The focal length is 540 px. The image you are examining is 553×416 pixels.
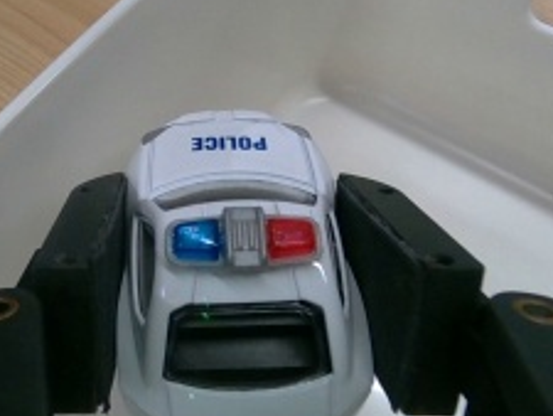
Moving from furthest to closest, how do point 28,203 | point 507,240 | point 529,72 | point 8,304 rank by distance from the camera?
point 507,240 → point 529,72 → point 28,203 → point 8,304

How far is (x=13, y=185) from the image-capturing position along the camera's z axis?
10.4cm

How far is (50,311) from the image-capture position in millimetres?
68

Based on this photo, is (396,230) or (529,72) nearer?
(396,230)

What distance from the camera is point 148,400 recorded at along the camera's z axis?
0.255ft

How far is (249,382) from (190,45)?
87 mm

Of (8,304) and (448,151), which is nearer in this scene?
(8,304)

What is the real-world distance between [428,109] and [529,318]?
0.447 ft

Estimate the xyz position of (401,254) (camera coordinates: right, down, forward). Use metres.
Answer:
(0.017, 0.007, 0.080)

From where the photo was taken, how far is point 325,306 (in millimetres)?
83

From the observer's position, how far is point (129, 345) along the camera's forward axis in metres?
0.083

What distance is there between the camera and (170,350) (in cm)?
7.8

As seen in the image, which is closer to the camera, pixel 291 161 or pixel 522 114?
pixel 291 161

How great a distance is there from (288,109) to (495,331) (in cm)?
14.3

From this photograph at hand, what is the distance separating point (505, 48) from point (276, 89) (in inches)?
2.80

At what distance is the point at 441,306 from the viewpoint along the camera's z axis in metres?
0.077

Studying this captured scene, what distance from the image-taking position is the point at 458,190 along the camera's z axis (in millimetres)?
198

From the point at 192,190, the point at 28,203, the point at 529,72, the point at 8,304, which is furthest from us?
the point at 529,72

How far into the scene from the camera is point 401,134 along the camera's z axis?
0.205m

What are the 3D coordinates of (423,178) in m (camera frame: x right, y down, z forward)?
(0.051, -0.011, 0.199)

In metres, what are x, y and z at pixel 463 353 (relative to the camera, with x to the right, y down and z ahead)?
(0.025, 0.020, 0.080)

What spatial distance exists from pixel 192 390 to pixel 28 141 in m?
0.060

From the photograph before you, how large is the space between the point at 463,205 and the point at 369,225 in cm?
11.7
